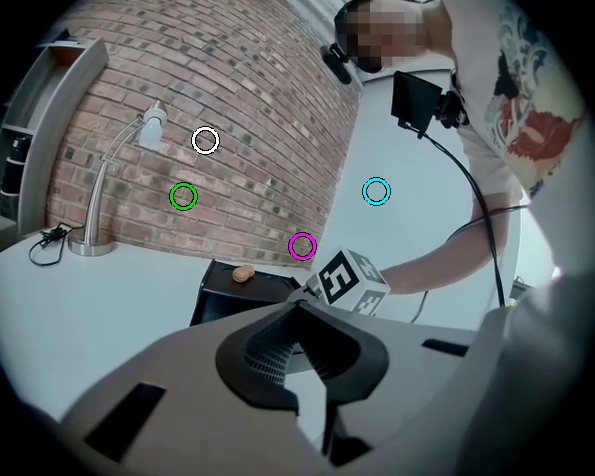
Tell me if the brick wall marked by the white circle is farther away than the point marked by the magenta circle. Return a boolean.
False

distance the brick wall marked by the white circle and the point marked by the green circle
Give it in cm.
Approximately 22.1 centimetres

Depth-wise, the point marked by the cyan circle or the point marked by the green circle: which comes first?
The point marked by the green circle

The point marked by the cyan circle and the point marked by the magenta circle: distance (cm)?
Approximately 59.8 centimetres

